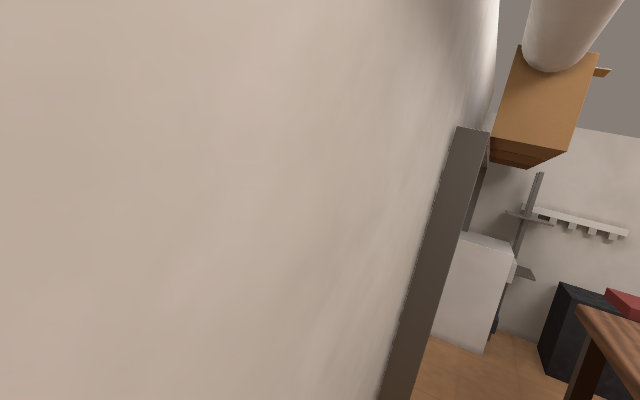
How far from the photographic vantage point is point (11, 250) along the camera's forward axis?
0.167m

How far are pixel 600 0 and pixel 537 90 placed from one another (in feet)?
1.955

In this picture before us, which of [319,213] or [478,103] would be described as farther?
[478,103]

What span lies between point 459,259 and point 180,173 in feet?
8.610

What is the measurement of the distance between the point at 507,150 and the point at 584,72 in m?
0.532

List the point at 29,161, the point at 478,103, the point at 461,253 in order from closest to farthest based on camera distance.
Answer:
the point at 29,161, the point at 478,103, the point at 461,253

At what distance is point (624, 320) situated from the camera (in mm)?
1535

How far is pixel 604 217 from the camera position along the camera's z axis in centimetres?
283.1

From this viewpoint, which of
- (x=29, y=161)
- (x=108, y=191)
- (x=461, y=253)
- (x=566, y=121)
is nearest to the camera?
(x=29, y=161)

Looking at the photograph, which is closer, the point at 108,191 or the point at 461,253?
the point at 108,191

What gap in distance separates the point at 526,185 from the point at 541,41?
6.877 ft

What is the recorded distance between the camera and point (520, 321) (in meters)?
3.076

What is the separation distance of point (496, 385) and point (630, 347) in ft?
3.904

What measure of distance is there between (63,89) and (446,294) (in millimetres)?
2770

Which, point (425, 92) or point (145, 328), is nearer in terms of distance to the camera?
point (145, 328)

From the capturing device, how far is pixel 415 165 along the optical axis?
3.162 ft

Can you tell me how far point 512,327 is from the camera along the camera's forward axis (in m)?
3.100

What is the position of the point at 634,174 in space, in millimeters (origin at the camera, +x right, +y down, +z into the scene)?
(2265, -184, 2752)

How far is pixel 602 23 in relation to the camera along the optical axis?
3.418 feet

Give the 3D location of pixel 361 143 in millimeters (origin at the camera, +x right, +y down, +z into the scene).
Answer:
(59, -81, 545)

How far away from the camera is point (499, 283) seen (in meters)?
2.519

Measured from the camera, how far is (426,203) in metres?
1.352

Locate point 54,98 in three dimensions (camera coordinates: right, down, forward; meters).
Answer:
(-0.115, -0.044, 0.165)
